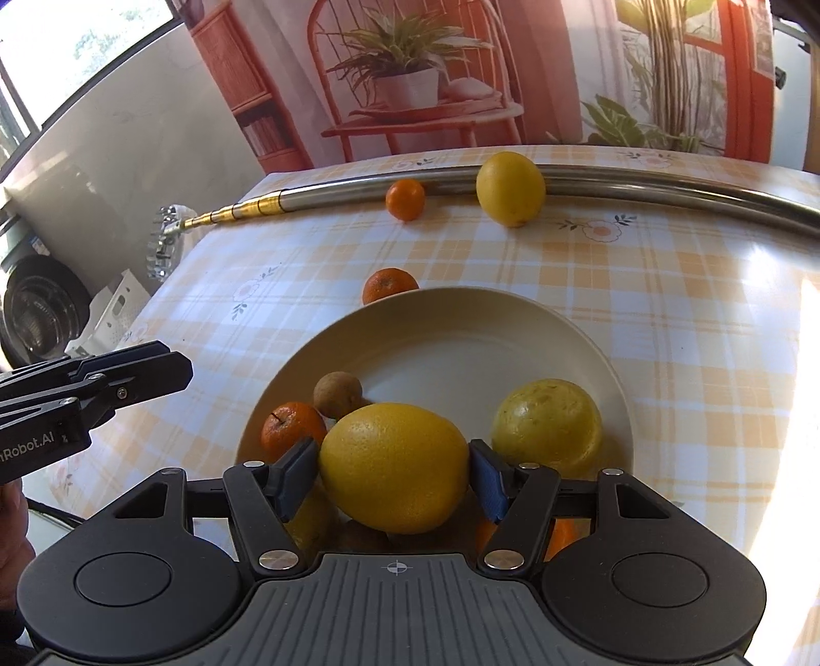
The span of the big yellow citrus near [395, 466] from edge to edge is 4.9 centimeters.
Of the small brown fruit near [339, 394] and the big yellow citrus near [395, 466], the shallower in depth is the big yellow citrus.
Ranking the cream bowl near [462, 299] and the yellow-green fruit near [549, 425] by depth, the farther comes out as the cream bowl.
